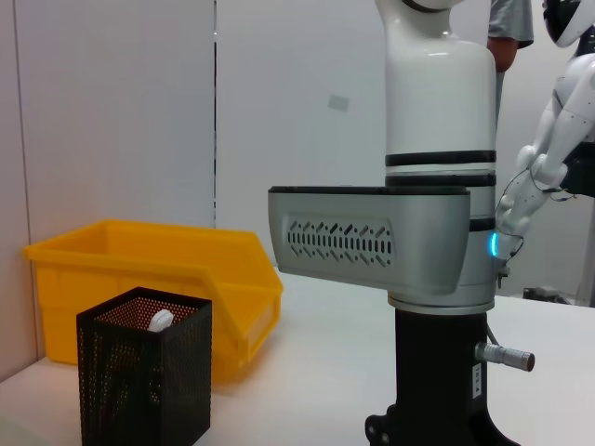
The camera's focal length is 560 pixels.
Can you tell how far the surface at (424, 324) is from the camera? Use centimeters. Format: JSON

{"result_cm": 31.7}

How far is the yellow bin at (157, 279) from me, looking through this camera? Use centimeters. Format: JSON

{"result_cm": 50.8}

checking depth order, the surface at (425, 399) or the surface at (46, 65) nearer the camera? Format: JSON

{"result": "surface at (425, 399)"}

